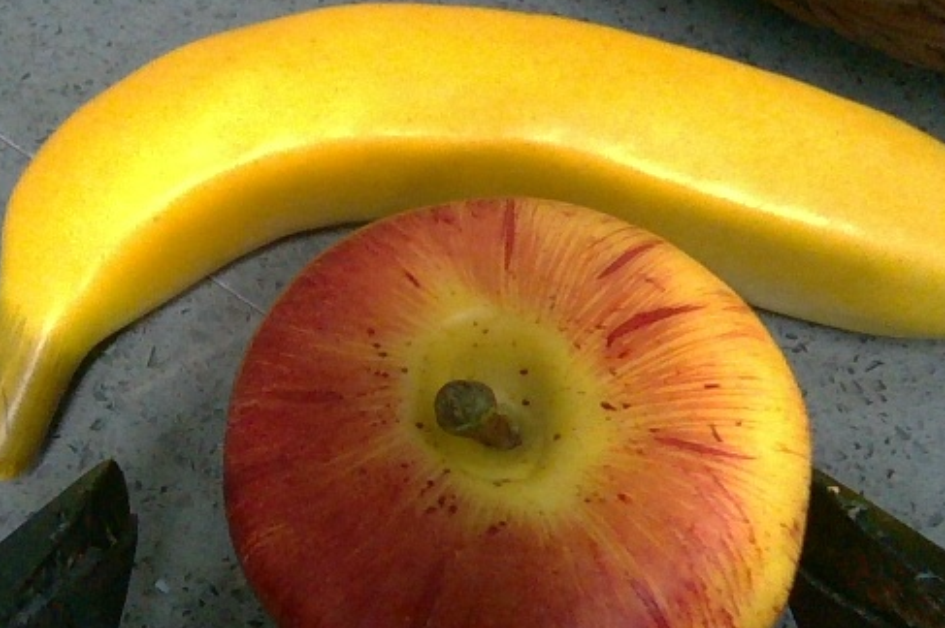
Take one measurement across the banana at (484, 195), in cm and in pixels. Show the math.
True size: about 16.1 cm
Edges: (0, 267), (920, 132)
Size in the image = sqrt((920 - 0)^2 + (267 - 132)^2) = 930 px
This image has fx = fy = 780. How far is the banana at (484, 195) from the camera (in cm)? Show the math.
Depth = focal length * true size / size in the image = 780 * 16.1 / 930 = 13.5 cm
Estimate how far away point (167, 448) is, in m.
0.146
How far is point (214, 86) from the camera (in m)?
0.135
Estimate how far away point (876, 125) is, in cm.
12.9
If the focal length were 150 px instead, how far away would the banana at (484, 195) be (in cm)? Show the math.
Depth = focal length * true size / size in the image = 150 * 16.1 / 930 = 2.6 cm
